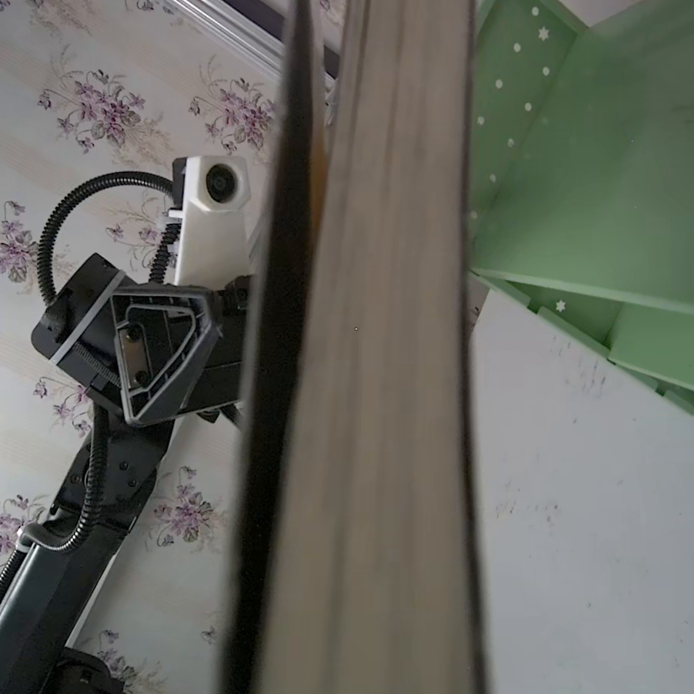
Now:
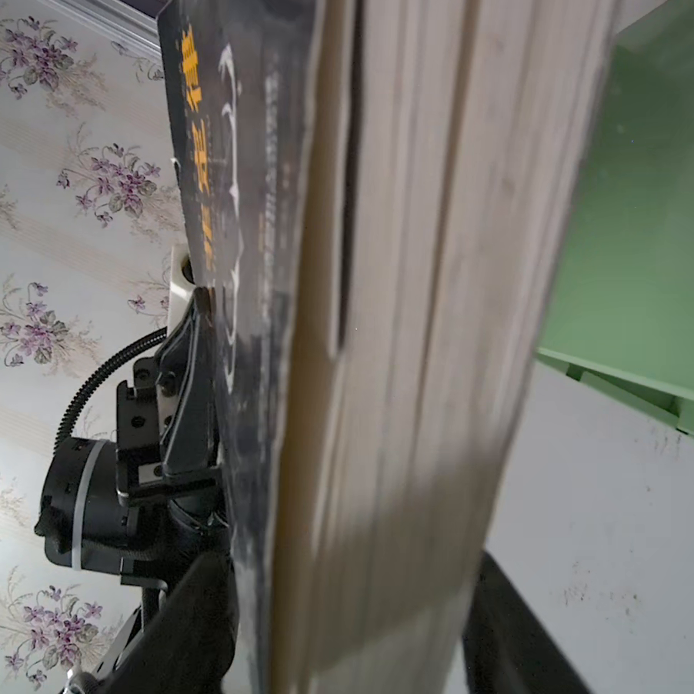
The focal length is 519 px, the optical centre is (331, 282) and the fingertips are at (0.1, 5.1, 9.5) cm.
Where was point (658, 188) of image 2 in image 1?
[618, 154]
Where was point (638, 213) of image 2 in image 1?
[601, 170]
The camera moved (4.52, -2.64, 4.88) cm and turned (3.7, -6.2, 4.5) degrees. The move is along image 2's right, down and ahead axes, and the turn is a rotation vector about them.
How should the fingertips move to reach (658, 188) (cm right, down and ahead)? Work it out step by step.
In image 1: (618, 154)
Lens distortion: small, but non-square pixels can throw off triangulation
Depth by eye ≈ 23.3 cm
Right of the camera ≈ 14.7 cm
Down from the camera ≈ -3.9 cm
From the fingertips = (right, down, depth) - fingertips = (14.7, -3.9, 23.3) - (0.1, 5.1, 9.5) = (14.6, -9.0, 13.8) cm
If I closed now, would that point be between the fingertips? no
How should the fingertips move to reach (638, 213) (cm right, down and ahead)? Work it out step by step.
In image 1: (601, 170)
Lens distortion: small, but non-square pixels can throw off triangulation
Depth by eye ≈ 23.9 cm
Right of the camera ≈ 14.1 cm
Down from the camera ≈ -2.9 cm
From the fingertips = (right, down, depth) - fingertips = (14.1, -2.9, 23.9) - (0.1, 5.1, 9.5) = (14.0, -8.0, 14.4) cm
If I closed now, would that point be between the fingertips? no
